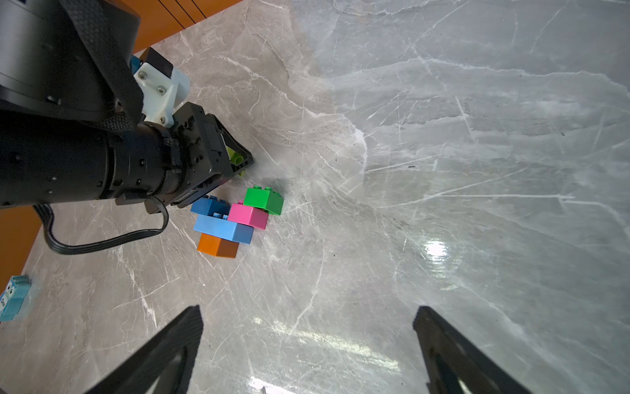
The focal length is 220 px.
> Is the TCP nearer the light blue brick at <213, 226> or the lime green brick at <263, 199>?
lime green brick
> How much do the fingers need to go left or right to get in line with the pink brick at <252, 216> in centimetres? Leave out the unit. Count right as positive.
-6.3
> how far do I still have to push forward to be even with the orange brick at <215, 247>
(in centimetres) Leave out the unit.
13.2
